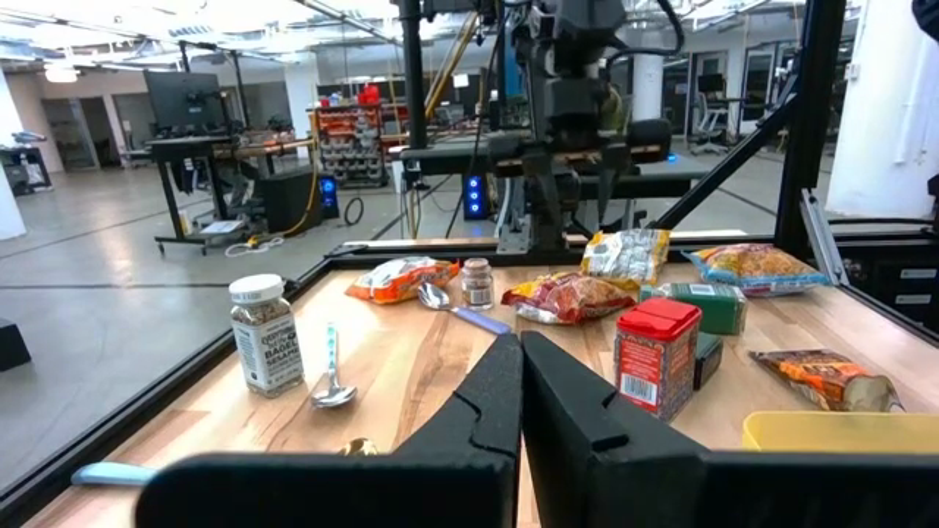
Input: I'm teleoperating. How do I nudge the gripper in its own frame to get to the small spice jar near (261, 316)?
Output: 20.3 centimetres to the left, then 13.1 centimetres down, then 29.0 centimetres forward
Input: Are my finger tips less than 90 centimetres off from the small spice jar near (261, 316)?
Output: yep
